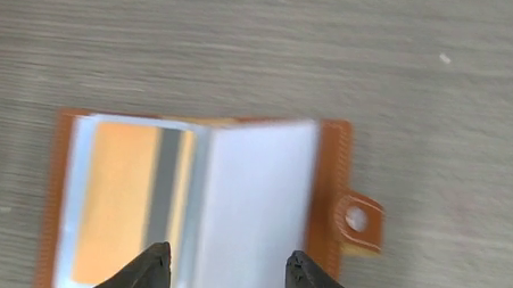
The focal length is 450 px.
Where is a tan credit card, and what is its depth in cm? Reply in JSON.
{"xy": [134, 205], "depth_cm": 22.7}
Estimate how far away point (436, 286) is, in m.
0.210
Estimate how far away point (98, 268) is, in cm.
22.5
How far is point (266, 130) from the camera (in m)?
0.209
